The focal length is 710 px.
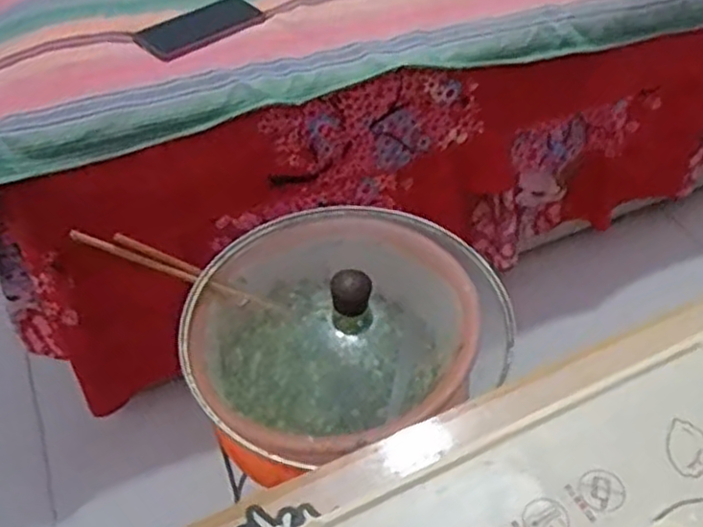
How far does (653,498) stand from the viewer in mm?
433

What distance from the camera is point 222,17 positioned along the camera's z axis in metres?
0.984

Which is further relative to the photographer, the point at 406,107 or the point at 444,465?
the point at 406,107

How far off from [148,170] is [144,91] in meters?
0.094

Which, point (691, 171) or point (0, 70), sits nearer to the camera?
point (0, 70)

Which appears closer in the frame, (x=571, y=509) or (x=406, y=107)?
(x=571, y=509)

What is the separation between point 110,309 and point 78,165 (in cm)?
26.7

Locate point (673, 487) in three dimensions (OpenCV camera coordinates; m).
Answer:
(0.209, 0.145, 0.437)

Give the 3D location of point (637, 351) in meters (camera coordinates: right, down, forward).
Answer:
(0.215, 0.066, 0.514)

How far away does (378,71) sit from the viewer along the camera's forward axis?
0.941m

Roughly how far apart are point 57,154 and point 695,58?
96.4 cm

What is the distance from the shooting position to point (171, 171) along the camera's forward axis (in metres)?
0.921

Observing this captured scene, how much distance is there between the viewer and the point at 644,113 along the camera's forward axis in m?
1.162

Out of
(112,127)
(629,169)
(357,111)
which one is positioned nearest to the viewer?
(112,127)

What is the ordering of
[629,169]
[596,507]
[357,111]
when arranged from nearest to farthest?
[596,507] < [357,111] < [629,169]

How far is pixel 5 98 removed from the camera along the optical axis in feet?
3.076

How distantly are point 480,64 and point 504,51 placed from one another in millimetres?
41

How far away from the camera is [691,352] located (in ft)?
1.675

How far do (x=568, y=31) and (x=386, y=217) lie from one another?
1.442 feet

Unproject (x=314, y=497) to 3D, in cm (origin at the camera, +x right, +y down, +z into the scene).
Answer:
(-2.3, 15.1, 45.7)

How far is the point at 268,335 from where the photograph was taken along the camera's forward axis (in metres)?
0.778

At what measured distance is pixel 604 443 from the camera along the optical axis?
46.4 centimetres

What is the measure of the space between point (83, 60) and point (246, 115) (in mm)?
217
